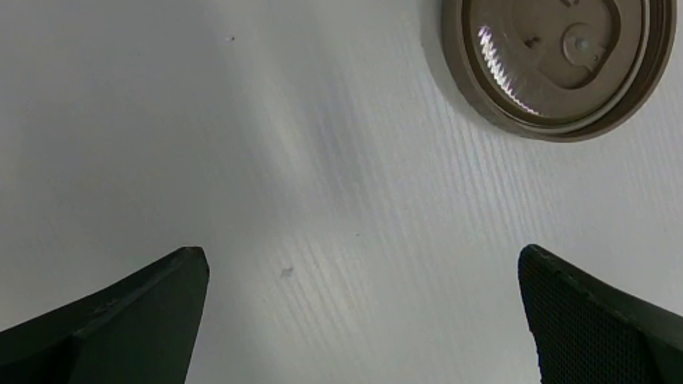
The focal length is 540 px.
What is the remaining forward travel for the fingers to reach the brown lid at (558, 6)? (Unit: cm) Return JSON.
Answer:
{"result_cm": 15.5}
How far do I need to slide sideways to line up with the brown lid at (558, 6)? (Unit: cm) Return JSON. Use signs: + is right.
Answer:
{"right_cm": 9.6}
